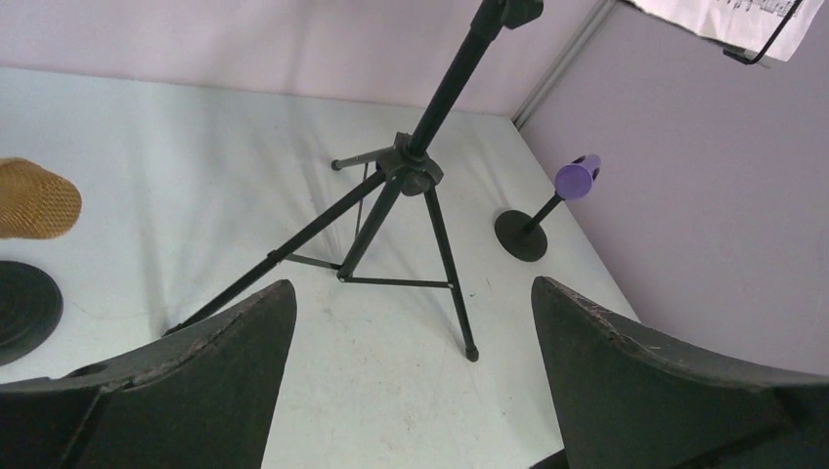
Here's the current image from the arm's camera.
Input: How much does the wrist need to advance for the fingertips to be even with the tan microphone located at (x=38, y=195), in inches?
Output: 3.7 in
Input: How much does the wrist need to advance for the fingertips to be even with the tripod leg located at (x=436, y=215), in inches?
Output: 8.7 in
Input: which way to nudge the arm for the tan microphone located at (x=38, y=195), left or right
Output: left
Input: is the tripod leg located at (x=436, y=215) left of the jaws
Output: no
